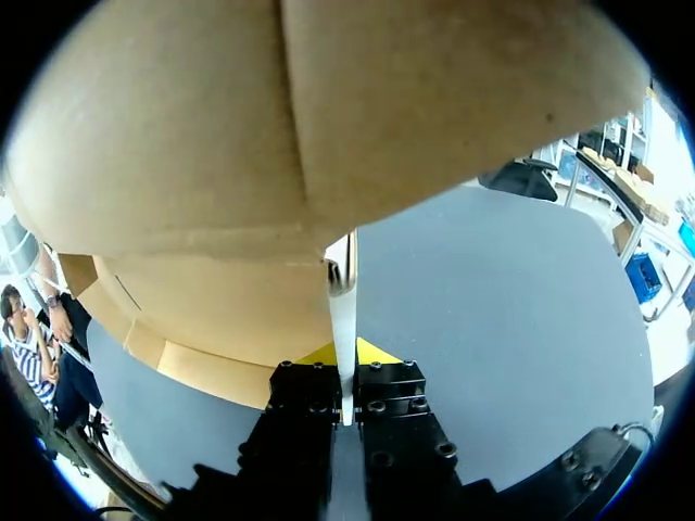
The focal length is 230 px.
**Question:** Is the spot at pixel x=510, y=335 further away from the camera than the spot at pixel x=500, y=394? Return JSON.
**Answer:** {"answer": true}

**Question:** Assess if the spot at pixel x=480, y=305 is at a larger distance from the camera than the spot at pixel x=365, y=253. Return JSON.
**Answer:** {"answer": false}

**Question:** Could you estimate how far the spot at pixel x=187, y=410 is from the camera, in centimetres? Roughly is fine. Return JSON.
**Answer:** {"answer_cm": 17}

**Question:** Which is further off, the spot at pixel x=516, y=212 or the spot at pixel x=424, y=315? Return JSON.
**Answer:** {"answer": "spot at pixel x=516, y=212"}

